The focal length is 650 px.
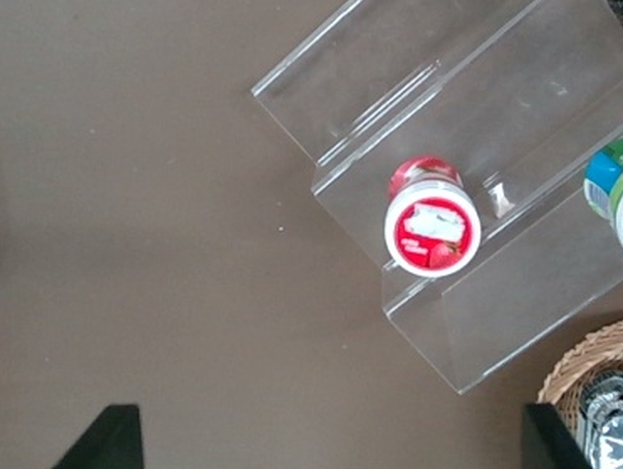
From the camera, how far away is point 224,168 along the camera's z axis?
548 mm

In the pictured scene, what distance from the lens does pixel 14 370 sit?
643 millimetres

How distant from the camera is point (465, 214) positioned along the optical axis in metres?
0.36

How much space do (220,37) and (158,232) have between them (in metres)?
0.18

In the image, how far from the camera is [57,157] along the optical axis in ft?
1.85

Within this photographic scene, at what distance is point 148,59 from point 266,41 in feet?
0.32

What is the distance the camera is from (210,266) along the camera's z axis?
58.2 centimetres

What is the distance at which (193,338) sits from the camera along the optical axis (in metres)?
0.61

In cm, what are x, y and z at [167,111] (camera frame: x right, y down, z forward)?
(-11.7, -10.1, 53.7)

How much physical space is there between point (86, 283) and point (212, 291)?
0.371ft

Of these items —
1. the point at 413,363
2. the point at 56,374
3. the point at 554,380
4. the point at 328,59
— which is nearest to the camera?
the point at 328,59

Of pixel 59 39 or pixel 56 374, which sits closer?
pixel 59 39

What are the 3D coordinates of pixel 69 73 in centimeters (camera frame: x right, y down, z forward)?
(-19.5, -13.2, 53.6)

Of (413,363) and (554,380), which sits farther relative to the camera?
(413,363)

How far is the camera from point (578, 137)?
0.47m

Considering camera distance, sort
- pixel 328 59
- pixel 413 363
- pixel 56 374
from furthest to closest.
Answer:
pixel 56 374
pixel 413 363
pixel 328 59

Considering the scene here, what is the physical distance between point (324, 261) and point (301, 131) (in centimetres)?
11.5

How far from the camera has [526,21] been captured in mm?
469

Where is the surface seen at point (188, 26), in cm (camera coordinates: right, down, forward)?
(-9.6, -16.5, 51.0)

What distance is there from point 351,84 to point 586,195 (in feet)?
0.71

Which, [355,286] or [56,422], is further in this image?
[56,422]

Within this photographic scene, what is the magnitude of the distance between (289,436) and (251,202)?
23.4cm

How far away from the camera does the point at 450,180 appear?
0.39m
